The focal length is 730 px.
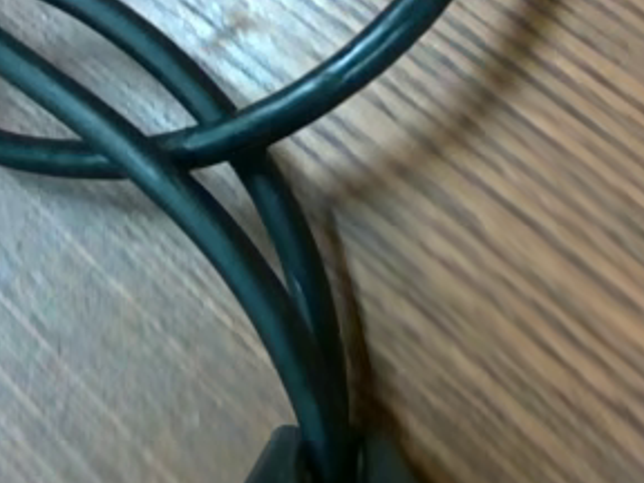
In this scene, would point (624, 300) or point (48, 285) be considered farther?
point (48, 285)

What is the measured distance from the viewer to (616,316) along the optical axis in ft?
0.31

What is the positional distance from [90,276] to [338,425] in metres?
0.05

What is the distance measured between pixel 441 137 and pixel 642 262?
32 mm

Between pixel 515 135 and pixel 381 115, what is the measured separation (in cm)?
1.9

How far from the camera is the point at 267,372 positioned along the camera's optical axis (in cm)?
10.6

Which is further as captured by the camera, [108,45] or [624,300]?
[108,45]

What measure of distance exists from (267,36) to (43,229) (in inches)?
1.86

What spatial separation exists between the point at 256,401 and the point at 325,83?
0.05m

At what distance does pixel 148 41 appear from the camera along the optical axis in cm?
10.4

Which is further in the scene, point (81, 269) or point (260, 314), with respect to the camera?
point (81, 269)

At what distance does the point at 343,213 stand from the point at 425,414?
0.03 metres

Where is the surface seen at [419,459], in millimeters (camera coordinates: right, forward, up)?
(13, 100, -30)

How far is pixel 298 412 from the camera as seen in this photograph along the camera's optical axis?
0.09 metres

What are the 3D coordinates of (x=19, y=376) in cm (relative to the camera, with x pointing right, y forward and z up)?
(-4.8, 11.6, -2.1)

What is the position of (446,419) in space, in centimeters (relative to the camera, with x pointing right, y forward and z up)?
(1.7, 10.0, -2.4)

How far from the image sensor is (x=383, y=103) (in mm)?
105

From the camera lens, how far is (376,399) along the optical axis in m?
0.10

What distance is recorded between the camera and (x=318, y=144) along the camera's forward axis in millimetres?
107

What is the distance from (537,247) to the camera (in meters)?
0.10

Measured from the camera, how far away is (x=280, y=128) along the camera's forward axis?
0.10m
